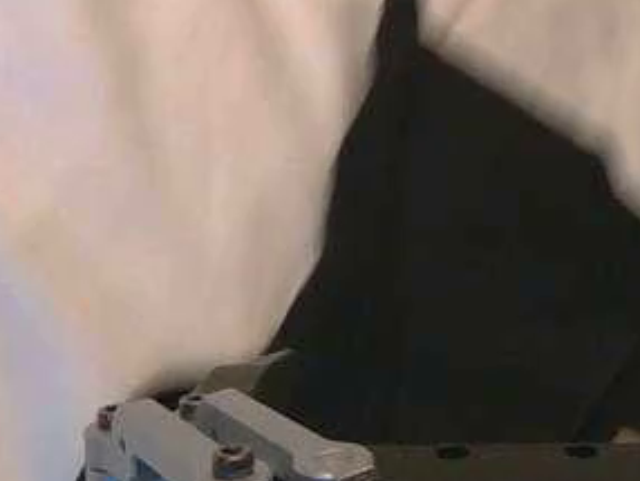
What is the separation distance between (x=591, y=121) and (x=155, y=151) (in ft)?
0.98

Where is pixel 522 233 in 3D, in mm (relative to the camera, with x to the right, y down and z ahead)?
(90, -3, 385)

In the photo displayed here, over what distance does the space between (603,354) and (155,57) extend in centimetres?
21.6

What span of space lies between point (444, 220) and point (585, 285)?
0.08 metres

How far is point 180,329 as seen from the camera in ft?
0.86

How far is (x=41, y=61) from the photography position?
282mm

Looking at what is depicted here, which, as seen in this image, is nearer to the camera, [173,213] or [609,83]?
[173,213]

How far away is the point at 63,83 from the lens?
282mm

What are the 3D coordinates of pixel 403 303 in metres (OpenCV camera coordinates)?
(0.030, 0.022, 0.317)

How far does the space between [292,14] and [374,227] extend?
10.7 cm

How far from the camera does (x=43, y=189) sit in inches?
10.33

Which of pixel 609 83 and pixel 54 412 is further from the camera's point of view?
pixel 609 83

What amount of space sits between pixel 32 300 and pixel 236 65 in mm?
128

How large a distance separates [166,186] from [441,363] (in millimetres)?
112

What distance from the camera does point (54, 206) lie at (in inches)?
10.33

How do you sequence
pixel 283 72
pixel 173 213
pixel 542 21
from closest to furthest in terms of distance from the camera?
pixel 173 213 < pixel 283 72 < pixel 542 21

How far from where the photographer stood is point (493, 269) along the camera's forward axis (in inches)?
14.10

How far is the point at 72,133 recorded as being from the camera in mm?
276

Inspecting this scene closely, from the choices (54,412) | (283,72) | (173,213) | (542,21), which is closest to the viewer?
(54,412)

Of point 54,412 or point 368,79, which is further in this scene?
point 368,79

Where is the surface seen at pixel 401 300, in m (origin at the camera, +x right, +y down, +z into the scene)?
(0.030, 0.021, 0.317)

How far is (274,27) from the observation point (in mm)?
362

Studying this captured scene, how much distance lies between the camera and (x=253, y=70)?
339 millimetres
